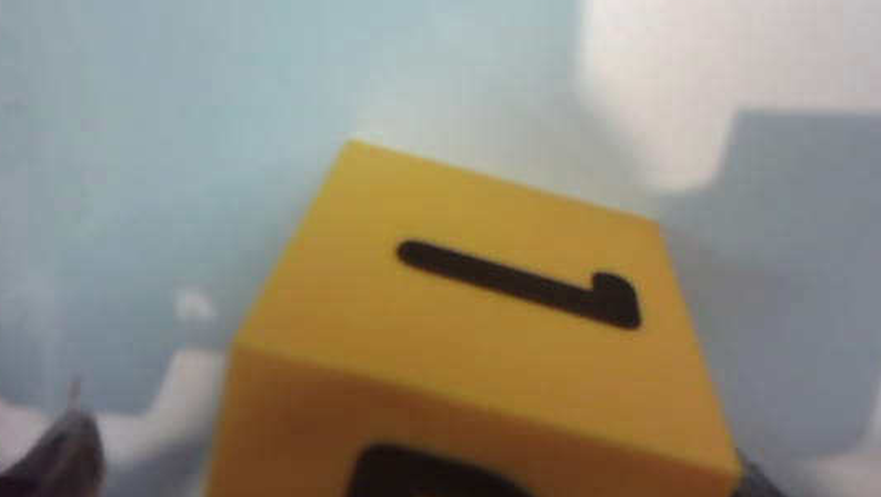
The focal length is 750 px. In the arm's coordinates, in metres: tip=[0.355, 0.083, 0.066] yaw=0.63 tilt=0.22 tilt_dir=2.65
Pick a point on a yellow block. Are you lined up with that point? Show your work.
Yellow block: at (442, 379)
Where the gripper would land: (388, 433)
Error right in the picture ≈ 0.008 m
Error up in the picture ≈ 0.020 m
Picture right, in the arm's axes = (cos(yaw), sin(yaw)) = (cos(0.63), sin(0.63)) = (0.808, 0.589)
Picture up, in the arm's axes = (-sin(yaw), cos(yaw)) = (-0.589, 0.808)
Move = error right × picture right + error up × picture up = 0.008 × (0.808, 0.589) + 0.020 × (-0.589, 0.808) = (-0.005, 0.021) m
Goal = tip + move = (0.355, 0.083) + (-0.005, 0.021) = (0.350, 0.104) m
Length of the move = √((-0.005)² + 0.021²) = 0.022 m
Lined up (within 0.02 m)? 0.022 ≥ 0.02, so no
